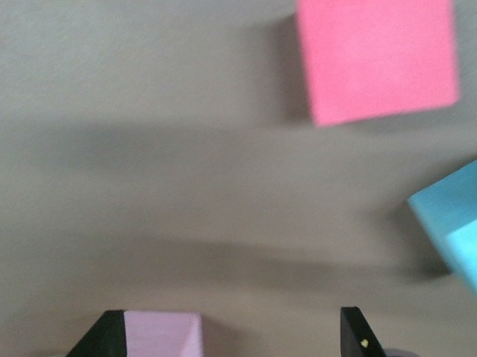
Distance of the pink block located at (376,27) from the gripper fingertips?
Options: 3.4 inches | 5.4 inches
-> 5.4 inches
